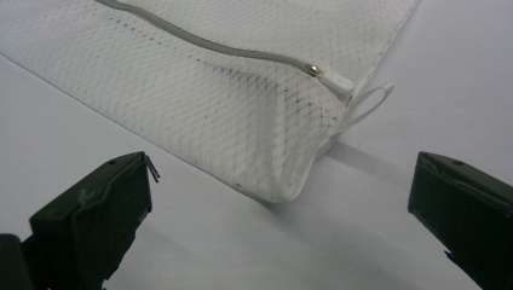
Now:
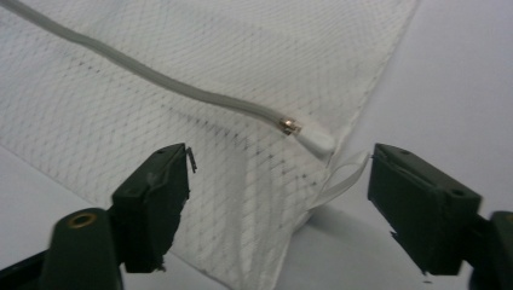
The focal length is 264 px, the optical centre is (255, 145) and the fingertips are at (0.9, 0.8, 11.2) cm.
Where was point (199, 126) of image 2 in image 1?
[231, 74]
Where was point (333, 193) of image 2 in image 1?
[353, 123]
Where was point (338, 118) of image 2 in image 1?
[356, 70]
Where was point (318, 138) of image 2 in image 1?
[339, 80]
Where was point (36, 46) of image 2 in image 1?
[85, 12]
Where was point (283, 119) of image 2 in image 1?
[308, 65]
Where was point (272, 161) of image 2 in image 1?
[299, 96]
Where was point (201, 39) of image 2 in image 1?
[231, 9]
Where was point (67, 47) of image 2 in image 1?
[112, 13]
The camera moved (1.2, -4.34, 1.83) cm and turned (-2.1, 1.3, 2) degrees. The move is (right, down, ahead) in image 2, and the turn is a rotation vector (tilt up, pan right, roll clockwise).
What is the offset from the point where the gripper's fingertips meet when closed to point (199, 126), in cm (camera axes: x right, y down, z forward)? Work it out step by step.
Same point in image 1: (231, 74)
Lens distortion: small
With the camera's turn undone = (231, 74) rotated by (2.1, -1.3, -2) degrees = (222, 64)
Disparity in y = 64 - 126 = -62 px
Pixels from centre = 64 - 145 = -81 px
Depth = (focal length · move down - pixels from centre · move ahead) / disparity = (264 · (-4.34) - (-81) · 1.83) / (-62) = (-1145.76 - (-148.23)) / (-62) = -997.53 / (-62) = 16.1 cm
Right of the camera = (x - centre x) · depth / focal length = (199 - 255) · 16.1 / 264 = -3.4 cm
Down from the camera = (y - centre y) · depth / focal length = (126 - 145) · 16.1 / 264 = -1.2 cm
Offset = (right, down, depth) - fingertips = (-3.4, -1.2, 16.1) - (0.9, 0.8, 11.2) = (-4.3, -2.0, 4.9) cm
Between the fingers? no
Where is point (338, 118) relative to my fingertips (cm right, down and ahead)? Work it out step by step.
Same point in image 1: (356, 70)
Lens distortion: small
With the camera's turn undone = (356, 70) rotated by (2.1, -1.3, -2) degrees = (347, 57)
Disparity in y = 57 - 118 = -61 px
Pixels from centre = 57 - 145 = -88 px
Depth = (focal length · move down - pixels from centre · move ahead) / disparity = (264 · (-4.34) - (-88) · 1.83) / (-61) = (-1145.76 - (-161.04)) / (-61) = -984.72 / (-61) = 16.1 cm
Right of the camera = (x - centre x) · depth / focal length = (338 - 255) · 16.1 / 264 = 5.1 cm
Down from the camera = (y - centre y) · depth / focal length = (118 - 145) · 16.1 / 264 = -1.6 cm
Offset = (right, down, depth) - fingertips = (5.1, -1.6, 16.1) - (0.9, 0.8, 11.2) = (4.2, -2.4, 4.9) cm
Between the fingers? no
